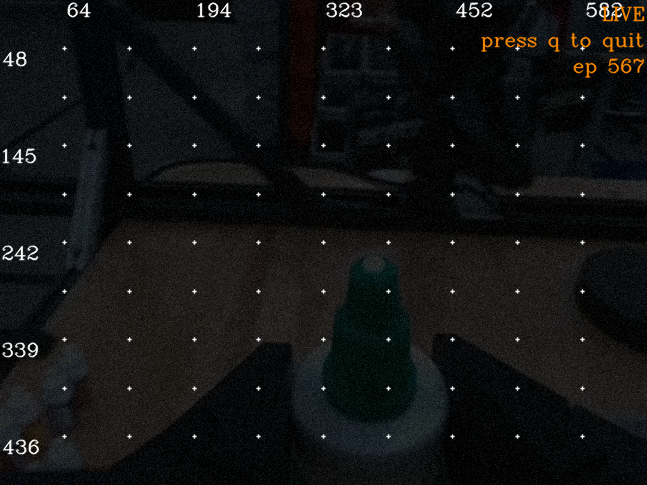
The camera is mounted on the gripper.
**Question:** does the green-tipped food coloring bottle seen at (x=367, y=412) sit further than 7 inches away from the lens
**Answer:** no

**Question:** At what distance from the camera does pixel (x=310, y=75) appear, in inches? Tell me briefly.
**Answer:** I'd say 94.3 inches.

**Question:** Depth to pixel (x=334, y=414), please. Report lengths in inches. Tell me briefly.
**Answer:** 3.3 inches, roughly.

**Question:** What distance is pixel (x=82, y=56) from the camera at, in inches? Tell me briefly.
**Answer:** Roughly 22.0 inches from the viewpoint.

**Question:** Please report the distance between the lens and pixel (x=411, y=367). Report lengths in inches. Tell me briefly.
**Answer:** 3.4 inches.

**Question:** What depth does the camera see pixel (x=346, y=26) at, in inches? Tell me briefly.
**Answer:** About 85.4 inches from the camera.

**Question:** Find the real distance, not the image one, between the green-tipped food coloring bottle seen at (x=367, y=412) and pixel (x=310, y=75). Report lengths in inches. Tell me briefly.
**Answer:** About 95.4 inches.

